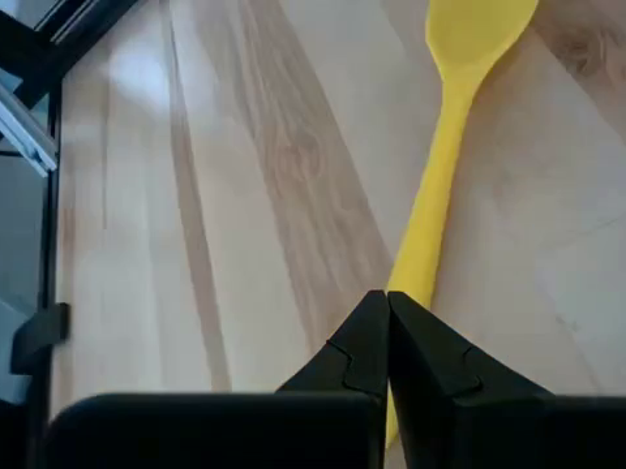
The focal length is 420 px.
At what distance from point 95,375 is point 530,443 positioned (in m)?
0.261

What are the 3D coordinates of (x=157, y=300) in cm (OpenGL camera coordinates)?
(-8.3, -3.6, -23.7)

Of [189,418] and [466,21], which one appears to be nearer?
[189,418]

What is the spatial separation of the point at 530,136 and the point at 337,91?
9.5cm

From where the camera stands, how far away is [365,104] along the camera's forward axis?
0.192 metres

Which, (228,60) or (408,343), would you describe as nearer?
(408,343)

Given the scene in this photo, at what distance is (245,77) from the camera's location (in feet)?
0.824

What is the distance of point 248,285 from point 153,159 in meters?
0.129

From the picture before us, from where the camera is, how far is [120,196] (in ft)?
0.955

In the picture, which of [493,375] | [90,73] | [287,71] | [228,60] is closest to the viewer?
[493,375]

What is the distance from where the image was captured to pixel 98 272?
0.279 metres

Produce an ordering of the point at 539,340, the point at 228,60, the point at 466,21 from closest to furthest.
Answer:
the point at 539,340, the point at 466,21, the point at 228,60

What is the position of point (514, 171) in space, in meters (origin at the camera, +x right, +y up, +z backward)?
(0.071, 0.022, -0.144)

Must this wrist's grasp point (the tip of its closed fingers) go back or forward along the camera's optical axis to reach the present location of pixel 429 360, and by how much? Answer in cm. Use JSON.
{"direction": "back", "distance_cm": 4.0}

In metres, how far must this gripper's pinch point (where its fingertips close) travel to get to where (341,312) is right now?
0.062

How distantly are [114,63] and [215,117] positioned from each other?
16.3cm

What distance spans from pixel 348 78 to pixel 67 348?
0.233 meters

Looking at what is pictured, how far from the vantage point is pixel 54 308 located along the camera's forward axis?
0.942ft

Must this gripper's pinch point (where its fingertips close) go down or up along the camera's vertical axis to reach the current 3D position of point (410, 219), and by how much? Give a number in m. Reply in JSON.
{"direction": "up", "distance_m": 0.025}

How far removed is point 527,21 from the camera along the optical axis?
5.65 inches

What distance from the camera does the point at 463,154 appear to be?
0.516ft

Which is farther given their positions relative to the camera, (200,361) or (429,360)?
(200,361)

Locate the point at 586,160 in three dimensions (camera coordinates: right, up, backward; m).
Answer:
(0.089, 0.024, -0.131)

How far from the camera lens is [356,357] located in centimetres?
6.8

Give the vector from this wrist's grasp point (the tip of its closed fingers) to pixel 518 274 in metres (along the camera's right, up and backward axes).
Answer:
(0.047, 0.006, -0.026)

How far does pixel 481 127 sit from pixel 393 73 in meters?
0.053

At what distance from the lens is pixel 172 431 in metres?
0.036
